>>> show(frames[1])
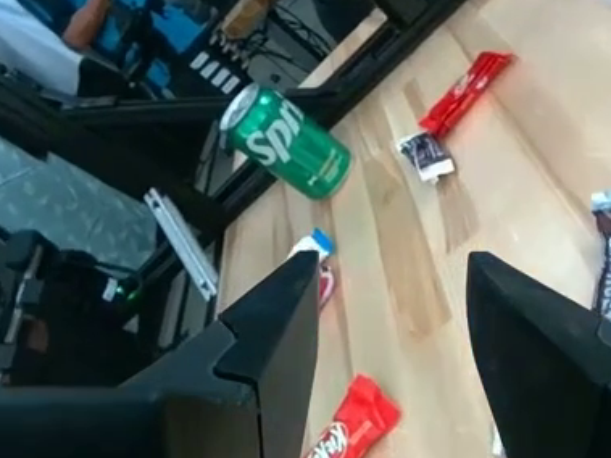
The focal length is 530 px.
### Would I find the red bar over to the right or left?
right

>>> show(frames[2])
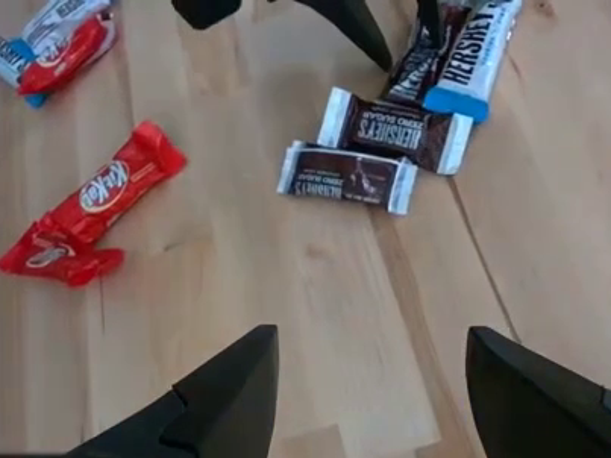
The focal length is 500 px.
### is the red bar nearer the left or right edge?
left

